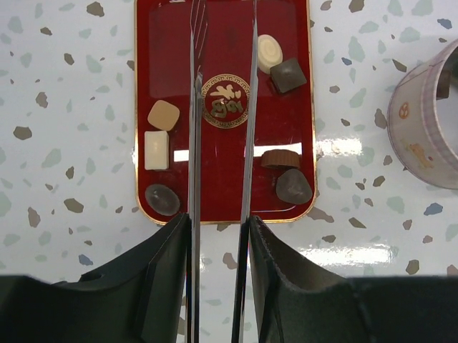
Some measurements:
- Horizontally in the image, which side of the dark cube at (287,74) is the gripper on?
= left
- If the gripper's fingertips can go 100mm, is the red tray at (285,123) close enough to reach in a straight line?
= no
